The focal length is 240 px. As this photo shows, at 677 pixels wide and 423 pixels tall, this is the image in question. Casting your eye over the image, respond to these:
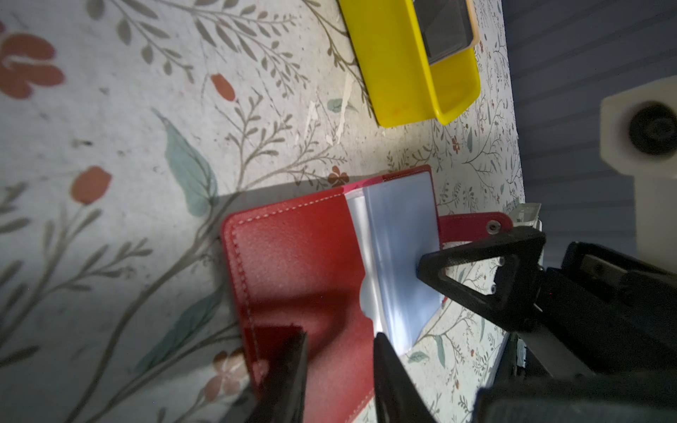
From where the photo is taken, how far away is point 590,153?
18.42 inches

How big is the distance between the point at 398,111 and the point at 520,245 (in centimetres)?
10.9

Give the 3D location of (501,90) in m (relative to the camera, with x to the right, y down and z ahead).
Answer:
(0.291, -0.203, 0.423)

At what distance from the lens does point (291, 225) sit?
0.316ft

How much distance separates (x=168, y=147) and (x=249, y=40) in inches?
2.09

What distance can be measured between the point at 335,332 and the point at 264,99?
0.100 meters

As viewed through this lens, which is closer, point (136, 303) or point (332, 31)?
point (136, 303)

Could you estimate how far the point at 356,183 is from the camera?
12.5cm

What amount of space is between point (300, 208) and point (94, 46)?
0.240ft

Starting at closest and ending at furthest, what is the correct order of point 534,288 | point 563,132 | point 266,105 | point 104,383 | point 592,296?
point 104,383
point 266,105
point 592,296
point 534,288
point 563,132

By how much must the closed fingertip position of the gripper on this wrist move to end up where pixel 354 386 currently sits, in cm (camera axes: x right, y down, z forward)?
(0.9, 2.9, 2.3)

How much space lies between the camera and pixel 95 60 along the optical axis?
2.50 inches

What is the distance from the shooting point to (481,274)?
277 millimetres

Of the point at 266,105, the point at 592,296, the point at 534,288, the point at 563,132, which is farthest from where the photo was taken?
the point at 563,132

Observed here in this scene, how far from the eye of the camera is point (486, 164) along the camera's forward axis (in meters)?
0.320

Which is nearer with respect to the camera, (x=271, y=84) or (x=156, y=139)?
(x=156, y=139)

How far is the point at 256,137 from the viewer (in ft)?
0.309

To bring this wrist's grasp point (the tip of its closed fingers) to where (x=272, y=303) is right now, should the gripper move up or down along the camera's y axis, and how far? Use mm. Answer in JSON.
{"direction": "up", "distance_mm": 19}

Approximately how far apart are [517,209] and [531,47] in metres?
0.341

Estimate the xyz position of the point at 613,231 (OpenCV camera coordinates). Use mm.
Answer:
(541, 35, 466)

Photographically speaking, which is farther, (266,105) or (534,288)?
(534,288)

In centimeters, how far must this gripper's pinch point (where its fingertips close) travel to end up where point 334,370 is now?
2.2

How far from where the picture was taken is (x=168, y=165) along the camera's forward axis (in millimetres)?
73

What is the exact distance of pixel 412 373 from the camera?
6.34 inches

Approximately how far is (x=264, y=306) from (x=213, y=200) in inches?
1.57

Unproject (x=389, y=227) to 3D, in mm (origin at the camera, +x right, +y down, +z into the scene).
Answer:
(31, 9, 145)

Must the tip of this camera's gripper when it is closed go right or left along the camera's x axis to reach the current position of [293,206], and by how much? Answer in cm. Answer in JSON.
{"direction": "left", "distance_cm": 1.7}
